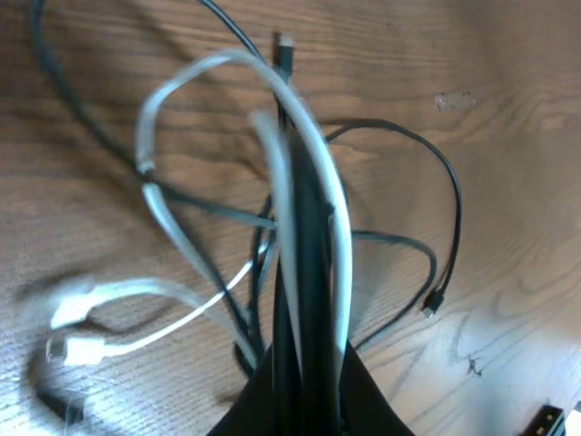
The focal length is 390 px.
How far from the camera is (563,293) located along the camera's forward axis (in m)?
0.591

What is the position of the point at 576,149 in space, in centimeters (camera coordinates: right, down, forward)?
(49.2, -11.8, 64.4)

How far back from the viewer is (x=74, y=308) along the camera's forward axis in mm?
193

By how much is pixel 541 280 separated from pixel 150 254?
54.5 cm

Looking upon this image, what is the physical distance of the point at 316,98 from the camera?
0.289m

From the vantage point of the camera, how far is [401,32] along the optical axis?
353 mm

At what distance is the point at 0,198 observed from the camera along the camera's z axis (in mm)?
177

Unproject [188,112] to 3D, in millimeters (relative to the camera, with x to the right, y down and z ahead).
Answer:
(-59, -61, 230)

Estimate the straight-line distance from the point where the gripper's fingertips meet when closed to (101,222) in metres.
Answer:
0.148

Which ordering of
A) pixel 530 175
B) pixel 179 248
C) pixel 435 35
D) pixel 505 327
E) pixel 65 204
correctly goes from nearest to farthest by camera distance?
1. pixel 65 204
2. pixel 179 248
3. pixel 435 35
4. pixel 505 327
5. pixel 530 175

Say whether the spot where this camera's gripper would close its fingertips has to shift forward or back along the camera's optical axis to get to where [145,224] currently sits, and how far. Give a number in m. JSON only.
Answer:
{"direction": "forward", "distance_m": 0.119}

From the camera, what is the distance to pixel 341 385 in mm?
68

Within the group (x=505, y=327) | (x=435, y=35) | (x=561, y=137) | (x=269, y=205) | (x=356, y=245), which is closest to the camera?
(x=269, y=205)

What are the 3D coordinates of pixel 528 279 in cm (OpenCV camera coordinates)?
(32.0, 8.2, 51.0)

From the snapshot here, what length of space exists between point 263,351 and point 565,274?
0.568 m

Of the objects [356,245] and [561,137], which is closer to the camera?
[356,245]

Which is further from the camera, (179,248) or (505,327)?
(505,327)

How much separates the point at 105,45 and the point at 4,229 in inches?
4.00

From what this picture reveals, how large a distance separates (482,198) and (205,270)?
13.49 inches

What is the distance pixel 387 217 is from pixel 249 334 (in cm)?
15.7

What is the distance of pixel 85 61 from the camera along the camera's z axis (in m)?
0.198

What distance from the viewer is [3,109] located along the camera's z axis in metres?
0.178

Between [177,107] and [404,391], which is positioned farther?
[404,391]

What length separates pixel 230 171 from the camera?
24.5 centimetres

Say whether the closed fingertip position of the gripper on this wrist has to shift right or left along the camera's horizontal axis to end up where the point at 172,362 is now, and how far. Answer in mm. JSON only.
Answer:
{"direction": "left", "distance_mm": 69}

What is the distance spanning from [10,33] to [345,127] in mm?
211

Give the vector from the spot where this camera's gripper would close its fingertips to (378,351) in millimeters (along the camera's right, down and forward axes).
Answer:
(69, 78, 229)
